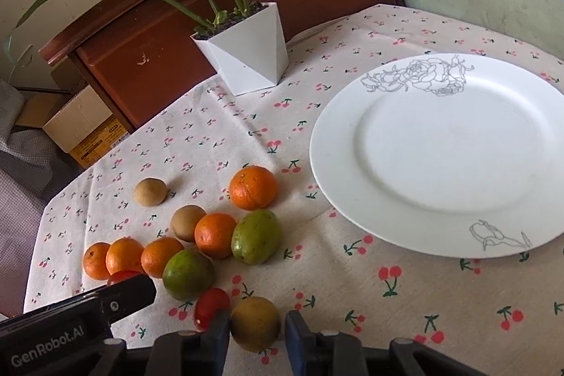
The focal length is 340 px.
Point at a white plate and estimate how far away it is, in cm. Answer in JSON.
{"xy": [450, 154], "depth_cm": 18.5}
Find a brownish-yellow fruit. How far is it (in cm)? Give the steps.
Location: (183, 222)
Endpoints: (179, 238), (193, 205)
Apparent span = √((193 - 179)² + (238 - 205)²) = 36 px
True span ≈ 2.5 cm
Distance from the camera = focal length × true span / apparent span = 340 × 2.5 / 36 = 23.6 cm
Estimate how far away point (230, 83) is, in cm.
35.2
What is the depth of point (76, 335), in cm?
10.1
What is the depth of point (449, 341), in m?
0.133
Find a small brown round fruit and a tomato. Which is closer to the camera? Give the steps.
Small brown round fruit: pixel (150, 192), depth ≈ 27.9 cm
Tomato: pixel (213, 299), depth ≈ 18.8 cm
Compare the depths: 18.8 < 27.9
Answer: tomato
